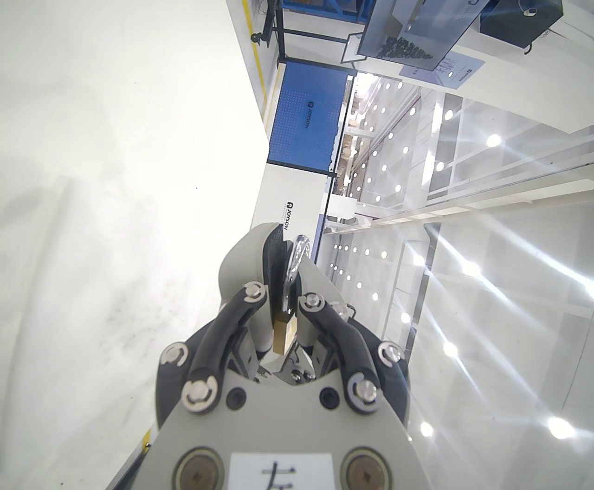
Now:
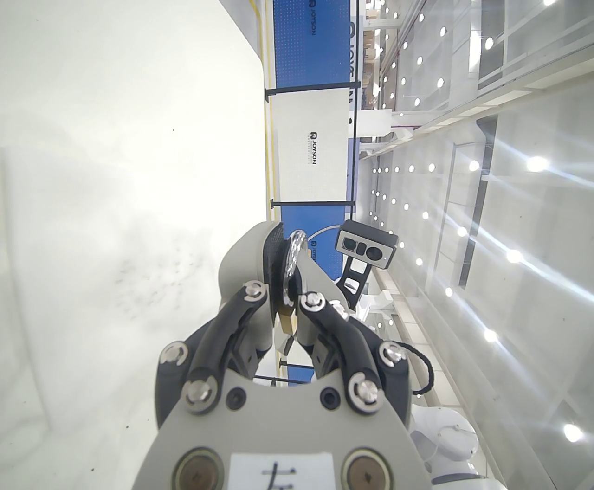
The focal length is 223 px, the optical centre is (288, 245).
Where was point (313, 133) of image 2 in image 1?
[290, 203]
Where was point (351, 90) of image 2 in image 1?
[328, 177]
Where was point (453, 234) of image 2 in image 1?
[397, 319]
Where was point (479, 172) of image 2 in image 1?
[422, 267]
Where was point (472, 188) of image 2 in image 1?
[416, 280]
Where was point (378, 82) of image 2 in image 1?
[349, 175]
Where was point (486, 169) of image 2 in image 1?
[428, 266]
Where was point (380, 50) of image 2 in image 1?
[355, 152]
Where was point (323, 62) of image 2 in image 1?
[309, 150]
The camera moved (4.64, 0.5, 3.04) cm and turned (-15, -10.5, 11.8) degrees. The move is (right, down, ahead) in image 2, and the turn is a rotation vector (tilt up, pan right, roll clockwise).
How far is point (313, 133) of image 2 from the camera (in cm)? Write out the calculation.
In image 1: (290, 203)
Lens distortion: small
With the camera's turn undone = (290, 203) rotated by (15, 10.5, -11.8) degrees = (317, 133)
Disparity in x = 317 - 313 = 4 px, too small to triangulate
Depth by eye ≈ 258.9 cm
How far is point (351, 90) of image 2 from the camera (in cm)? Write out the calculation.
In image 1: (328, 177)
Lens distortion: small
With the camera's turn undone = (328, 177) rotated by (15, 10.5, -11.8) degrees = (356, 87)
Disparity in x = 356 - 351 = 5 px, too small to triangulate
Depth by eye ≈ 239.9 cm
